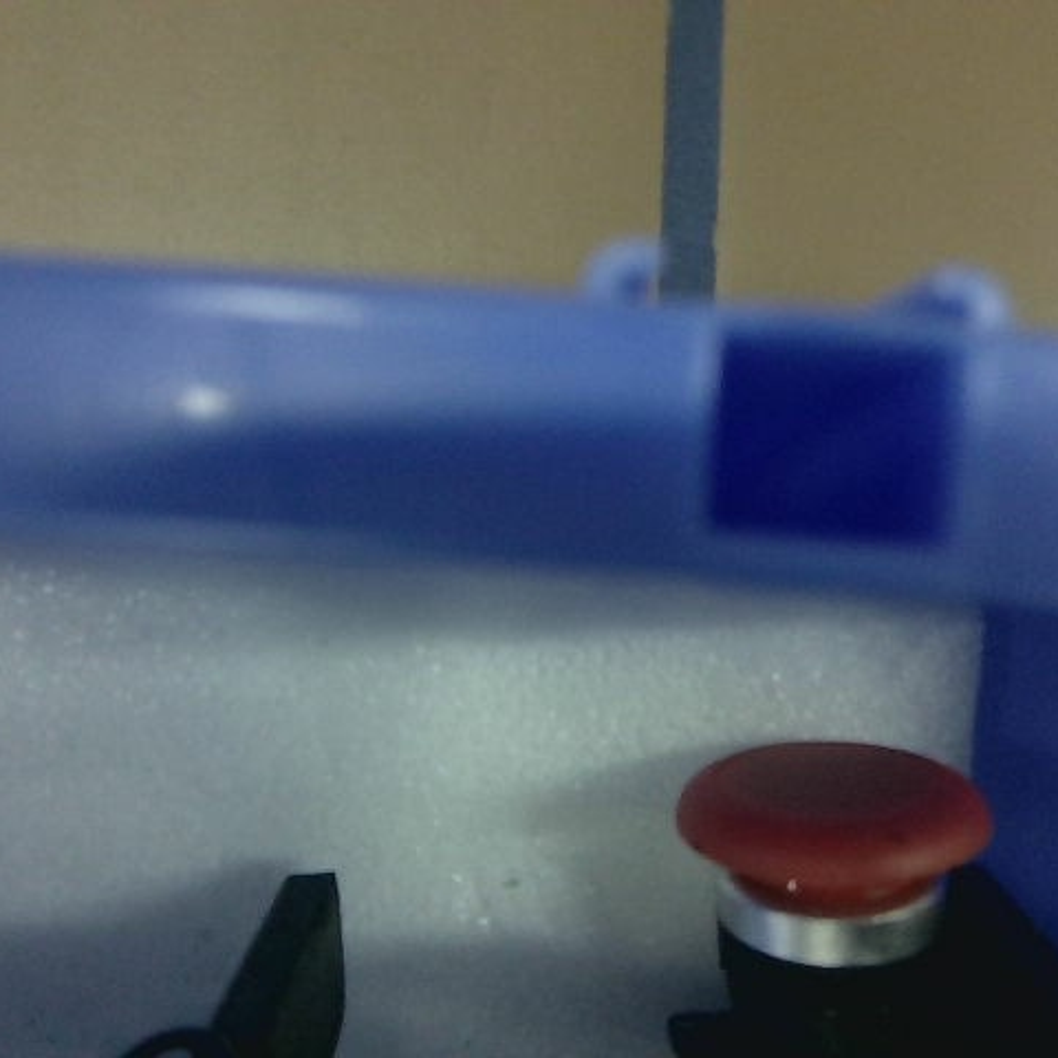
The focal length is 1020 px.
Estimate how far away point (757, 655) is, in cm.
15.5
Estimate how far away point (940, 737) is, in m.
0.157
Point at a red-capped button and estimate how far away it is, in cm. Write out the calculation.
Location: (827, 827)
Edge pixels: (679, 829), (990, 829)
Size in pixels = 990 - 679 = 311 px
True size ≈ 3.7 cm
Depth = focal length * true size / size in pixels = 1020 * 3.7 / 311 = 12.1 cm
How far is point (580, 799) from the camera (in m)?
0.155
